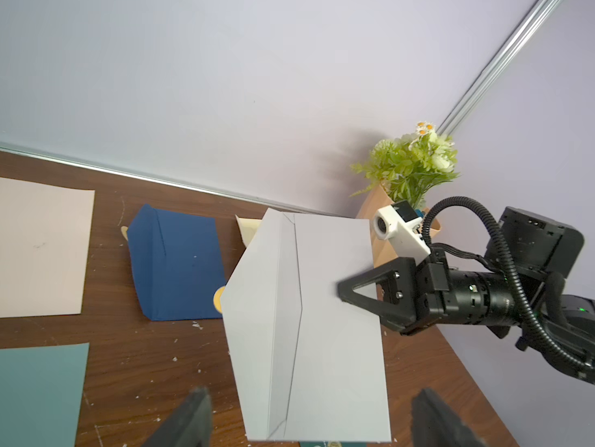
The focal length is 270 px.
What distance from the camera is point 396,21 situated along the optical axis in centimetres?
55.0

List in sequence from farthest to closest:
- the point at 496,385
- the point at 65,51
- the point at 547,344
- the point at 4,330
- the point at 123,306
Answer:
1. the point at 496,385
2. the point at 65,51
3. the point at 123,306
4. the point at 4,330
5. the point at 547,344

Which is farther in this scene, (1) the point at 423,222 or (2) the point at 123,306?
(2) the point at 123,306

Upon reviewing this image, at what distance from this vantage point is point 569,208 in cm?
53.2

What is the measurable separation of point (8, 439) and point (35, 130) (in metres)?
0.428

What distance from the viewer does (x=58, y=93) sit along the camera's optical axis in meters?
0.454

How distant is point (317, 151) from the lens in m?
0.681

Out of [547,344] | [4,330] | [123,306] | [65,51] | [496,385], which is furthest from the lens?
[496,385]

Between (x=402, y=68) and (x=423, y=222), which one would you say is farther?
(x=402, y=68)

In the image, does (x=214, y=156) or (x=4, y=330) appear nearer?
(x=4, y=330)

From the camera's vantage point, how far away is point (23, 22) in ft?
1.302

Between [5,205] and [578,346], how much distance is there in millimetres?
671

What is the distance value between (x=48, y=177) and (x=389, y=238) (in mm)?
530

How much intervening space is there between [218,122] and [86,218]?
275 mm

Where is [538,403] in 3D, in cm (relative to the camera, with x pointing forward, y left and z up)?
(51.7, -49.4, -34.3)

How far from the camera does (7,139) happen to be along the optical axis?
46.5 cm

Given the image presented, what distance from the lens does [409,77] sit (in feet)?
2.096

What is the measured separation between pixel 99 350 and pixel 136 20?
43.1 cm

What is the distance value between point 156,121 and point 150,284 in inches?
11.43

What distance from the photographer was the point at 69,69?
440mm

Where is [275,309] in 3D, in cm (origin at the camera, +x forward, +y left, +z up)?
(25.4, 1.9, -7.6)

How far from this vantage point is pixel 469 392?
56.9 cm

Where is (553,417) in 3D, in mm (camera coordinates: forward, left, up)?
(498, -508, -356)
